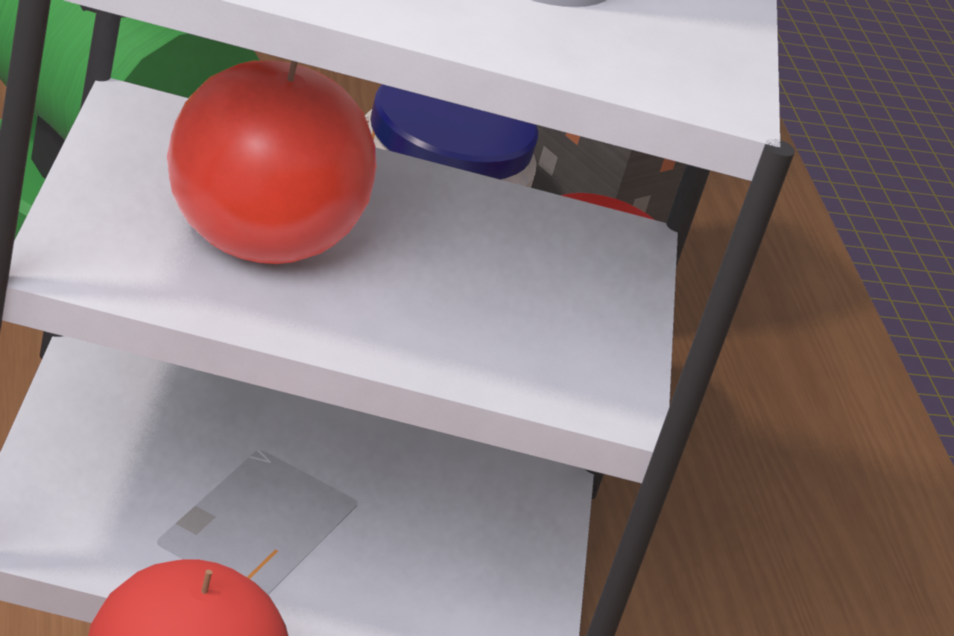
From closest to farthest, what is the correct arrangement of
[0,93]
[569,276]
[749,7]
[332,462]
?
[749,7] → [569,276] → [332,462] → [0,93]

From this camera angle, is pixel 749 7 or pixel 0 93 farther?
pixel 0 93

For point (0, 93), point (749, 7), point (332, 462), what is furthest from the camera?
point (0, 93)

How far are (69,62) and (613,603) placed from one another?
0.386m

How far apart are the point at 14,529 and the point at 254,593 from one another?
13.3 cm

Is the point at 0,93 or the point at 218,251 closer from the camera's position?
the point at 218,251

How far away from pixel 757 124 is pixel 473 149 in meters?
0.306

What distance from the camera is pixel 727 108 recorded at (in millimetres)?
818

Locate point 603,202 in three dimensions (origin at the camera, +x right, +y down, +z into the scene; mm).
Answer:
(61, -56, 1117)

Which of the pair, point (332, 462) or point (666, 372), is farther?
point (332, 462)

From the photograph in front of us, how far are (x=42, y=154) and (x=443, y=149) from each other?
20.8cm

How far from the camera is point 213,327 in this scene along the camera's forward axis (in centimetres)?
87.9

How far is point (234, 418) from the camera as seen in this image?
3.493 ft

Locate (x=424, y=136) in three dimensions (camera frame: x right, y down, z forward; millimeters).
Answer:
(-25, -86, 1100)

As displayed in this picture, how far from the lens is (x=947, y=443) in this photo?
246.3 cm

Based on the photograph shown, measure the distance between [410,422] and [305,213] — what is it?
0.294ft

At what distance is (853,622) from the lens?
1.077m

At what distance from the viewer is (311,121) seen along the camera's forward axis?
34.63 inches

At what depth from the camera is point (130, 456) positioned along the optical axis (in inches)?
40.38

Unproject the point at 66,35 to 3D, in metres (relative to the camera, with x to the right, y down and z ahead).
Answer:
(-0.196, -0.135, 1.101)

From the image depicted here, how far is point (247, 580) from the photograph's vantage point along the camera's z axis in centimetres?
90.0

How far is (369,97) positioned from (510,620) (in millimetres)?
461

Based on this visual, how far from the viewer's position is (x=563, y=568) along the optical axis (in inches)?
40.71
